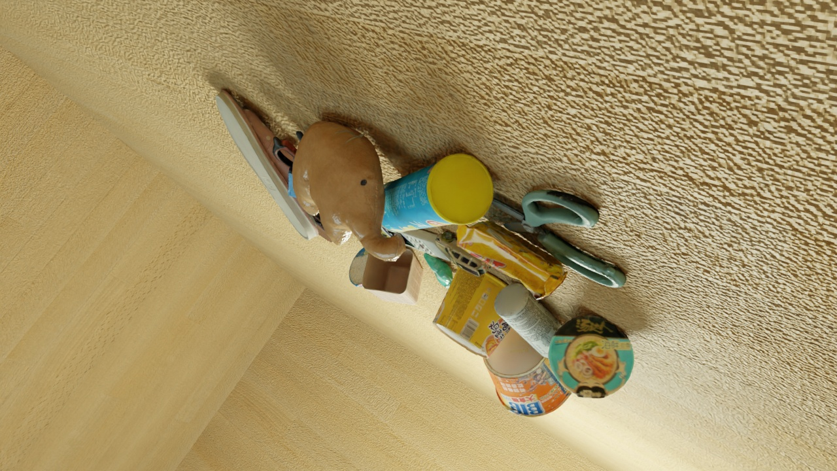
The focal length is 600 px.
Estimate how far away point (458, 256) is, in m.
0.860
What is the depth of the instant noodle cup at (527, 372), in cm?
104.5
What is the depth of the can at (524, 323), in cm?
92.6
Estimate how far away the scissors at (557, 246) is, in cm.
61.1
